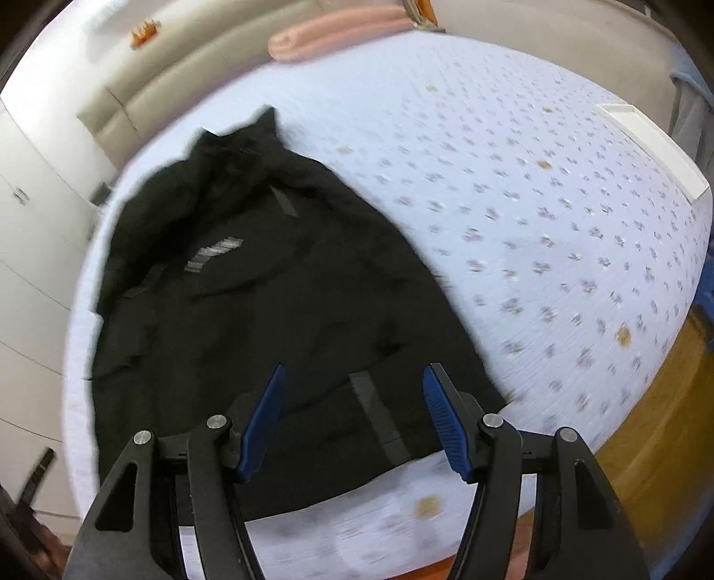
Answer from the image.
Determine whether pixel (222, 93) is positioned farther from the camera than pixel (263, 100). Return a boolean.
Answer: true
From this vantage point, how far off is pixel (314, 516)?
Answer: 0.163 m
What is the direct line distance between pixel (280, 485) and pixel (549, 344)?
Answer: 0.228 m
